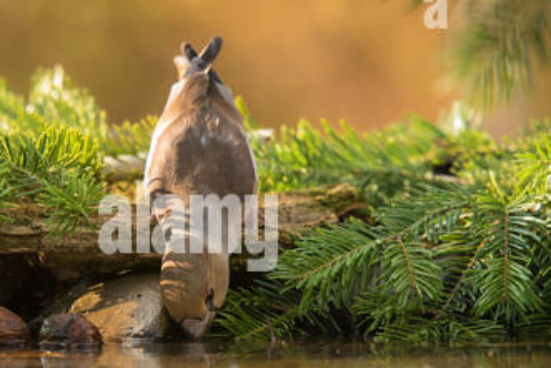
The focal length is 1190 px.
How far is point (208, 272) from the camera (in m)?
0.595
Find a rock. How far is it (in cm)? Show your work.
Location: (125, 308)
Endpoints: (72, 305), (165, 313)
Apparent size = √((165 − 72)² + (313 − 305)²) = 93 px
True size ≈ 5.0 cm
Depth = focal length × true size / apparent size = 1190 × 5.0 / 93 = 64.0 cm
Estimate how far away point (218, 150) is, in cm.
60.4
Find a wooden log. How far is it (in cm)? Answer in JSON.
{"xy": [85, 238], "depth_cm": 63.9}
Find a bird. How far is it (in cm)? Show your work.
Location: (197, 170)
Endpoints: (190, 337), (217, 37)
Apparent size = √((217 − 190)² + (337 − 37)²) = 301 px
True size ≈ 15.3 cm
Depth = focal length × true size / apparent size = 1190 × 15.3 / 301 = 60.5 cm
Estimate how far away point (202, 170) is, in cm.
60.1
